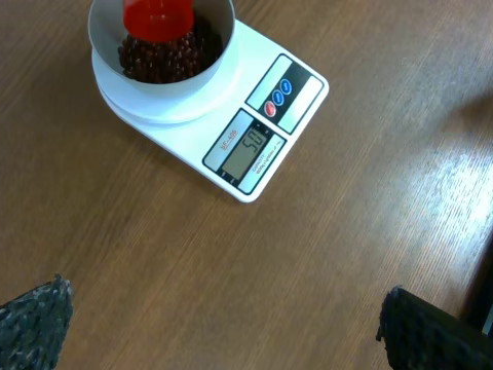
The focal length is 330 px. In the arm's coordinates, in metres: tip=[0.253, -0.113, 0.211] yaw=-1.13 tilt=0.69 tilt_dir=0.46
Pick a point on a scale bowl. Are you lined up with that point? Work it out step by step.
Scale bowl: pixel (106, 29)
Where the gripper would land if it went straight down: (233, 276)
Gap right in the image ≈ -0.112 m
Gap up in the image ≈ 0.209 m
Image right, in the arm's axes = (cos(yaw), sin(yaw)) = (cos(-1.13), sin(-1.13)) = (0.427, -0.904)
Image up, in the arm's axes = (-sin(yaw), cos(yaw)) = (0.904, 0.427)
Move = gap right × image right + gap up × image up = -0.112 × (0.427, -0.904) + 0.209 × (0.904, 0.427) = (0.141, 0.190) m
Goal = tip + move = (0.253, -0.113) + (0.141, 0.190) = (0.394, 0.077) m
Length of the move = √(0.141² + 0.190²) = 0.237 m
Lined up (within 0.02 m)? 0.237 ≥ 0.02, so no
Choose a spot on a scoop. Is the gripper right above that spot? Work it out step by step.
Scoop: pixel (159, 20)
Where the gripper would land if it went straight down: (233, 276)
Gap right in the image ≈ -0.059 m
Gap up in the image ≈ 0.198 m
Image right, in the arm's axes = (cos(yaw), sin(yaw)) = (cos(-1.13), sin(-1.13)) = (0.427, -0.904)
Image up, in the arm's axes = (-sin(yaw), cos(yaw)) = (0.904, 0.427)
Move = gap right × image right + gap up × image up = -0.059 × (0.427, -0.904) + 0.198 × (0.904, 0.427) = (0.154, 0.138) m
Goal = tip + move = (0.253, -0.113) + (0.154, 0.138) = (0.407, 0.025) m
Length of the move = √(0.154² + 0.138²) = 0.207 m
Lined up (within 0.02 m)? 0.207 ≥ 0.02, so no
